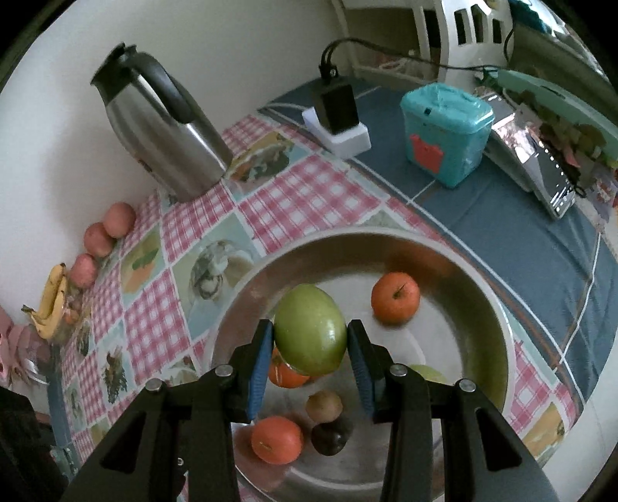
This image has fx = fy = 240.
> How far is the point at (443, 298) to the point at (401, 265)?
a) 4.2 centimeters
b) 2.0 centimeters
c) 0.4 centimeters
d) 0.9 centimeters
a
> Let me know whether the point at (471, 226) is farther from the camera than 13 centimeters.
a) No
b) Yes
b
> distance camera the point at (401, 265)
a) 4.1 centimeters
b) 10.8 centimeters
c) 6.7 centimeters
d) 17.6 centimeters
d
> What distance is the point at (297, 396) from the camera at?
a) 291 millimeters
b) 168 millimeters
b
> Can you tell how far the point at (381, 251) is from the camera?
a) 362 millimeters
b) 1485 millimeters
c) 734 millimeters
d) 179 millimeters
d
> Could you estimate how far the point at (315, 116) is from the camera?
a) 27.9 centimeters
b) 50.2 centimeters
a
